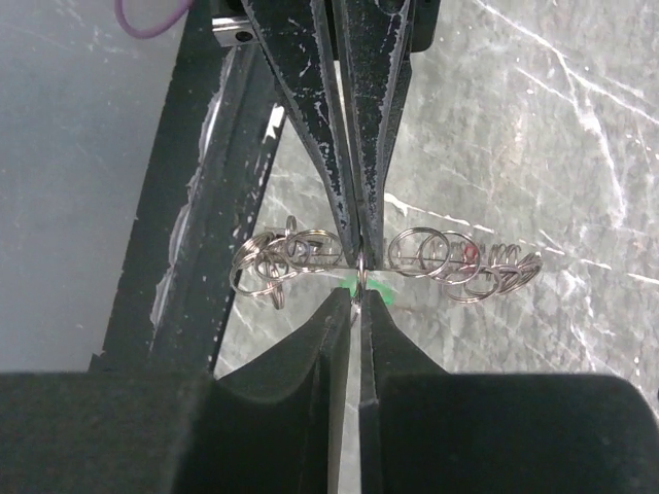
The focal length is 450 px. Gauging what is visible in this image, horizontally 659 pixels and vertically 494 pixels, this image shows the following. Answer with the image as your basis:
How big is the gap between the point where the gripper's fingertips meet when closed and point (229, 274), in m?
0.311

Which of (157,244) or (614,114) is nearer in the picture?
(614,114)

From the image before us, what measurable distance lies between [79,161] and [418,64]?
13.71 inches

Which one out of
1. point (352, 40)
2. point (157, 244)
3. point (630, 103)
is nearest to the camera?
point (352, 40)

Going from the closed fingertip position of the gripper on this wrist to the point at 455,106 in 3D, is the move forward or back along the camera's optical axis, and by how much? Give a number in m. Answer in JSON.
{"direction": "forward", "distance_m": 0.236}

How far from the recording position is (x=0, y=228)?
49.8 cm

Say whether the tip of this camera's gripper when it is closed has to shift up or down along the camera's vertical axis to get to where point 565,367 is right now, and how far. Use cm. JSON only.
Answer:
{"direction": "down", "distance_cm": 8.8}

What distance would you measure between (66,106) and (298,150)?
247 millimetres

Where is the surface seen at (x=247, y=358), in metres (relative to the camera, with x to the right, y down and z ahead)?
(-0.078, 0.108, 0.442)

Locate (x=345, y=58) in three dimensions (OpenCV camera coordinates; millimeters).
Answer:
(4, -47, 112)

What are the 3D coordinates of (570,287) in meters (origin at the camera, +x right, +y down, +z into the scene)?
(0.209, 0.035, 0.369)

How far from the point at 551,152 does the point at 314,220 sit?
0.219 meters

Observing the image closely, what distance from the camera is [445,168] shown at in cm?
39.0

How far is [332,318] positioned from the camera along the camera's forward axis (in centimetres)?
11.4

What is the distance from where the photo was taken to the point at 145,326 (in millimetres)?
461

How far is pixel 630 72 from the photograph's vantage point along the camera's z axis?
13.77 inches

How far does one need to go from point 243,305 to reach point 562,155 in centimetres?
32.2

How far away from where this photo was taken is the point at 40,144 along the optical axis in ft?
1.583

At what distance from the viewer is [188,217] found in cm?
44.5

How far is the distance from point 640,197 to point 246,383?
1.301ft

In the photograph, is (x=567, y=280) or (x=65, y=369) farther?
(x=65, y=369)

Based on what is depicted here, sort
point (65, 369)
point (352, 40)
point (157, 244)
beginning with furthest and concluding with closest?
1. point (65, 369)
2. point (157, 244)
3. point (352, 40)

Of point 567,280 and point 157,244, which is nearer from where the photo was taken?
point 567,280

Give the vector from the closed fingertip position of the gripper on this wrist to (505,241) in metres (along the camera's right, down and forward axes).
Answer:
(0.146, -0.023, 0.231)

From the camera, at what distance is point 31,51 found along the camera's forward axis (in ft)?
1.576

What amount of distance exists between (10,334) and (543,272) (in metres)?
0.540

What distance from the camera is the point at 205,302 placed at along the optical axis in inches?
17.65
